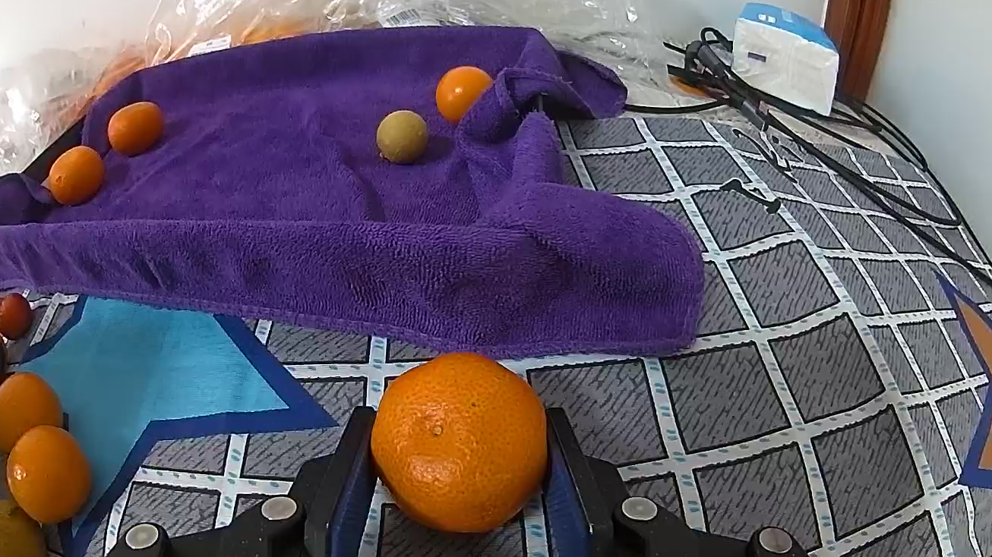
Would a coin placed midway between the dimpled mandarin located at <464, 83> and the blue-white tissue pack be on the left of the blue-white tissue pack in the photo? Answer in JSON. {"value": "yes"}
If the arm picks up objects in order from the left of the image to the right, which does it grab first, the blue-white tissue pack or the dimpled mandarin located at <464, 83>? Answer in JSON. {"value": "the dimpled mandarin"}
Which is safer from a crop that removes the top part of the photo, the smooth orange fruit located at <459, 426> or the blue-white tissue pack? Answer in JSON. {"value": "the smooth orange fruit"}
